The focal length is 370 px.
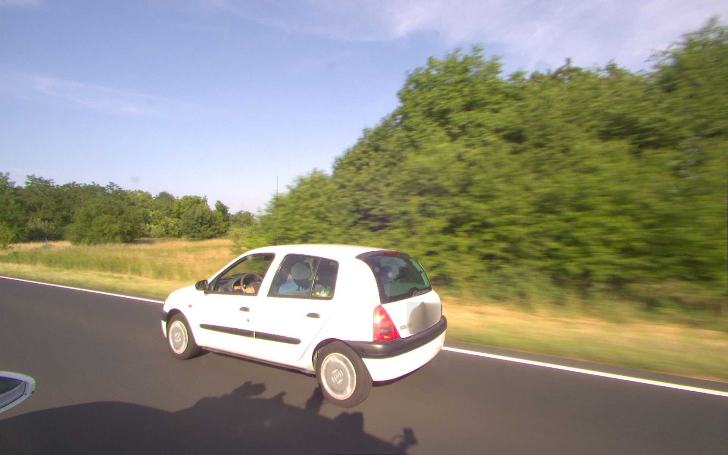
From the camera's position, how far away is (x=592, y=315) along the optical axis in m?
9.09

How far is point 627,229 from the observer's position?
8757 millimetres

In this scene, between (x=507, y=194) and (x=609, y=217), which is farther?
(x=507, y=194)

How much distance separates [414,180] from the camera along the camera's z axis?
12.6 m

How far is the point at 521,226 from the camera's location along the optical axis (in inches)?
467

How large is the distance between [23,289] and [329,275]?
39.8 feet

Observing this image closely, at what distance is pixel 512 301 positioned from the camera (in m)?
10.3

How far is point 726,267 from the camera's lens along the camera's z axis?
318 inches

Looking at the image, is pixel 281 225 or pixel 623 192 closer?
pixel 623 192

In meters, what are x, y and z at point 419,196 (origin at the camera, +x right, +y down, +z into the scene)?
(1.91, -1.26, 12.84)

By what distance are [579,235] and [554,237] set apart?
1.83 m

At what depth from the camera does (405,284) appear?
310cm

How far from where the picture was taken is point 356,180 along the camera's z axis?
1731 centimetres

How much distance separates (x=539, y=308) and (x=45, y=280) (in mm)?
16005

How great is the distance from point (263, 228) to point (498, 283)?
1021cm

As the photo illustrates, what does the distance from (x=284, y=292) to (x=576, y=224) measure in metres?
7.96

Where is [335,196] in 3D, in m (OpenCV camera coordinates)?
(-1.30, -1.65, 16.72)

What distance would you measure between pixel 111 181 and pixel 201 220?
3340 centimetres

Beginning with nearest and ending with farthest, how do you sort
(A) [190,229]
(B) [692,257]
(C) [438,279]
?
(C) [438,279] < (B) [692,257] < (A) [190,229]

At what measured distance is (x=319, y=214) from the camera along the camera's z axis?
54.0 feet

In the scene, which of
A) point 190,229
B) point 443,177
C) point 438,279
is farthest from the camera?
point 190,229

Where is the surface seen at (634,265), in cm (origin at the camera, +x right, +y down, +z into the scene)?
(641, 71, 884)

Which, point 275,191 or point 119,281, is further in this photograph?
point 275,191
